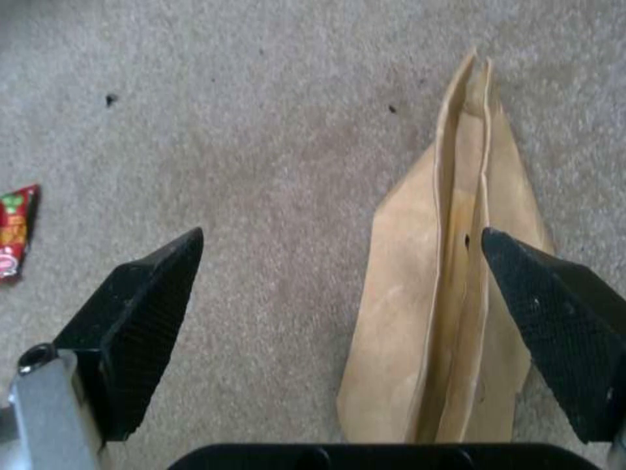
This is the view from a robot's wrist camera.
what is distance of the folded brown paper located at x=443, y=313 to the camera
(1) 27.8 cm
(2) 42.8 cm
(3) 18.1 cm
3
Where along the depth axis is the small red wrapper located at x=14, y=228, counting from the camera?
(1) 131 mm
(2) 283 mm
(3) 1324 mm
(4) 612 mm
2
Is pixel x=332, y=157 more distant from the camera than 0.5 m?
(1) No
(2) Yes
1
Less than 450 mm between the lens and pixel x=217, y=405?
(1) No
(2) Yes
2
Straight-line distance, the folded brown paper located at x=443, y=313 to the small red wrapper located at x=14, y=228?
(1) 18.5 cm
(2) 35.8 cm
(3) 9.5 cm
2
